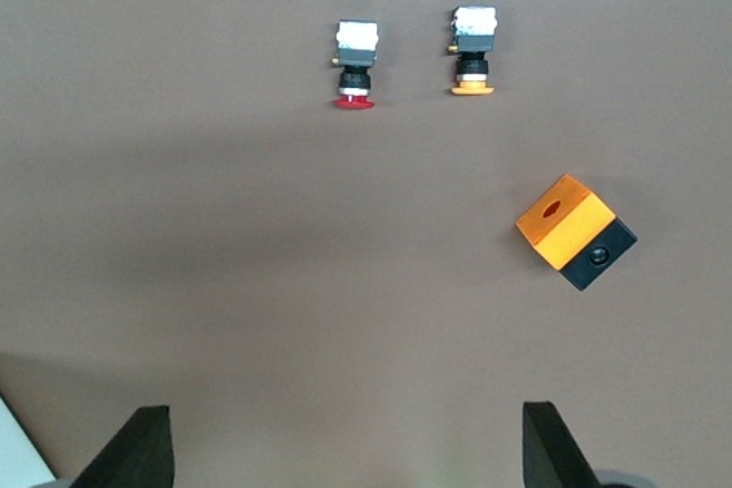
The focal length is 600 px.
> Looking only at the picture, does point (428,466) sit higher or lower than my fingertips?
Lower.
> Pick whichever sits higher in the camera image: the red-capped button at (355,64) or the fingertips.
The red-capped button at (355,64).
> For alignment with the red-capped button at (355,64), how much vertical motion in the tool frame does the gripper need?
Up: 134mm.
